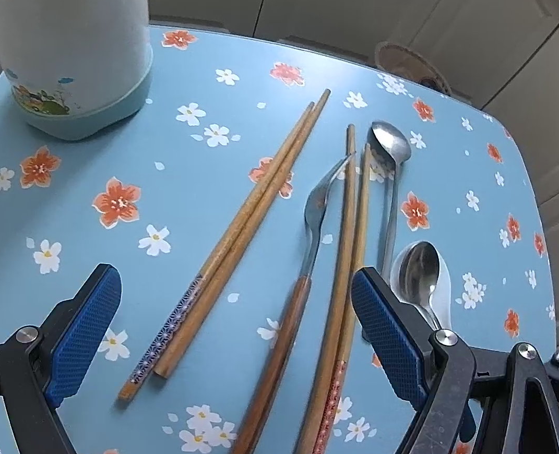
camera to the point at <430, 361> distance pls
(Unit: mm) 74 mm.
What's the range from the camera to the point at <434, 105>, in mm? 302 mm.
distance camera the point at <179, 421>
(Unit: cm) 14.4 cm.
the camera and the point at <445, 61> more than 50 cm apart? Yes.
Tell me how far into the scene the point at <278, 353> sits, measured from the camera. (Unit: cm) 16.5 cm.
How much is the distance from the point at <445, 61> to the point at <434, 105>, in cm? 77.7 cm.
